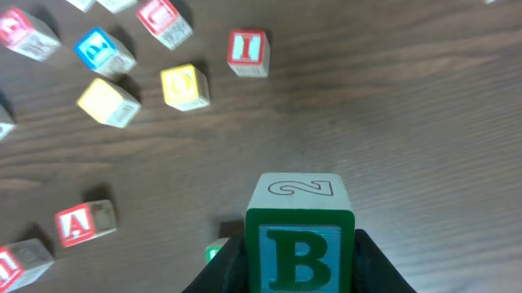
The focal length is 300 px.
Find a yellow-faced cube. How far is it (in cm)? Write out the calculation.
Location: (105, 102)
Edge pixels: (96, 120), (121, 89)
Size in pixels = sqrt((121 - 96)^2 + (120 - 89)^2) = 40 px
Real size ≈ 3.4 cm
Distance from the camera = focal length * real size / size in pixels = 300 * 3.4 / 40 = 25.5 cm
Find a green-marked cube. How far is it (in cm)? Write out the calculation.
Location: (300, 213)
Edge pixels: (246, 237), (353, 237)
Size in pixels = 353 - 246 = 107 px
Real size ≈ 2.8 cm
Distance from the camera = focal length * real size / size in pixels = 300 * 2.8 / 107 = 7.9 cm
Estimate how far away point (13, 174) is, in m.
0.289
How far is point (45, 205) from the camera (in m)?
0.283
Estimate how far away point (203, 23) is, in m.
0.287
